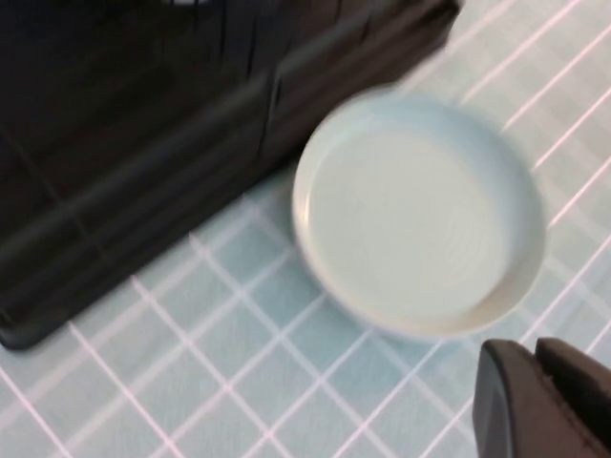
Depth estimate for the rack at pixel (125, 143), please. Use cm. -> Somewhere near 42cm.
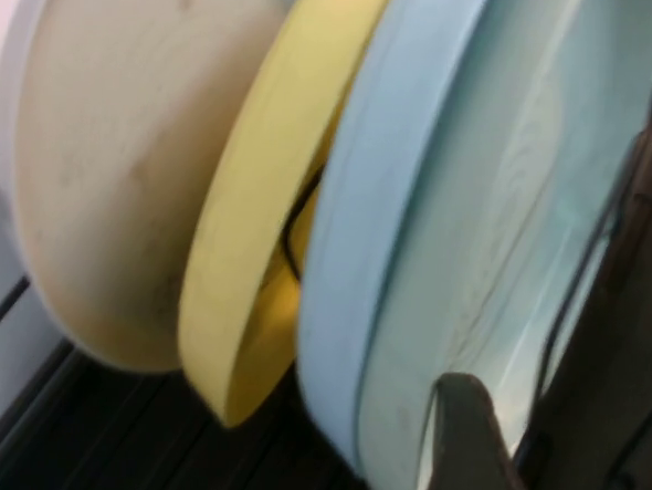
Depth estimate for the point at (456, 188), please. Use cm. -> Somewhere near 11cm.
